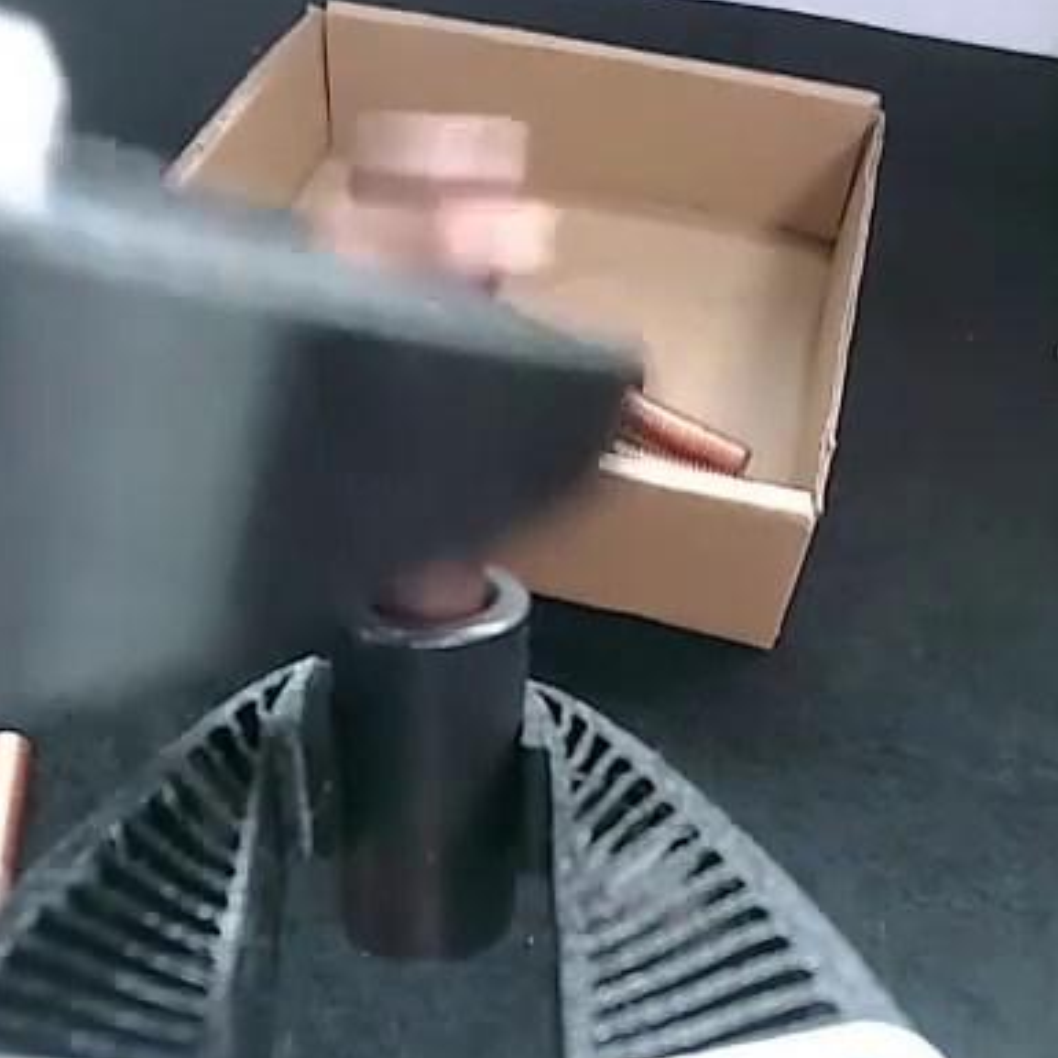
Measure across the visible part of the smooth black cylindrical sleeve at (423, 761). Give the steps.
True span ~ 1.7 cm
Opposite edges: (339, 759), (520, 764)
Span in pixels = sqrt((520 - 339)**2 + (764 - 759)**2) = 181 px
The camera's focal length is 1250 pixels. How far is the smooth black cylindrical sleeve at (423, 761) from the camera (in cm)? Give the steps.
Distance = focal length * true span / span in pixels = 1250 * 1.7 / 181 = 11.7 cm
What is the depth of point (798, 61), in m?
0.39
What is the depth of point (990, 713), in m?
0.23
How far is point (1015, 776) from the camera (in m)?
0.22
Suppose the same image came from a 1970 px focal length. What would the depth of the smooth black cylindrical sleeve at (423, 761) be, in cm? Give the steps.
Distance = focal length * true span / span in pixels = 1970 * 1.7 / 181 = 18.5 cm
